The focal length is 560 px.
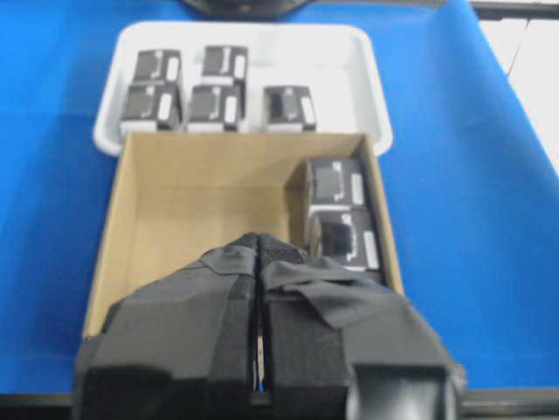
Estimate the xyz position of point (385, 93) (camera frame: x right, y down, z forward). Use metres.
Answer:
(0.137, -0.134, 0.657)

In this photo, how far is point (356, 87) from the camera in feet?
2.107

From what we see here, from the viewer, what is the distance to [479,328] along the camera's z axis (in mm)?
457

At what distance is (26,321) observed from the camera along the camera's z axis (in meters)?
0.445

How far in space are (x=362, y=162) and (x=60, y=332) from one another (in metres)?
0.295

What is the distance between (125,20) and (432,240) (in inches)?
18.91

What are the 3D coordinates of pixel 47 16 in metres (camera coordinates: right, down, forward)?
(-0.292, -0.250, 0.727)

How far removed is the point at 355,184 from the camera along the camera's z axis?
48.7 centimetres

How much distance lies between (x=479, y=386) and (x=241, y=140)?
11.14 inches

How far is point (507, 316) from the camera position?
0.466 metres

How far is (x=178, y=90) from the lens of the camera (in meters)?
0.568

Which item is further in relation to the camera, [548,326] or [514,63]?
[514,63]

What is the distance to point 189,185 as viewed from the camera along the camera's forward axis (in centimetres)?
54.8

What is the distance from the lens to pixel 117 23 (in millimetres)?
717

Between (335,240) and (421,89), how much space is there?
0.995ft

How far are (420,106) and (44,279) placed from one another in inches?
17.43

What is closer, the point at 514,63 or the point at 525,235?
the point at 525,235

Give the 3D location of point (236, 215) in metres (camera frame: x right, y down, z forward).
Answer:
(-0.031, 0.009, 0.526)

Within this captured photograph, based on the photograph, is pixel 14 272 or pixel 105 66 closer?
pixel 14 272

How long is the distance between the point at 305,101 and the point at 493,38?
0.378 metres

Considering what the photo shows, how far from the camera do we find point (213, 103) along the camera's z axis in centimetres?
53.4
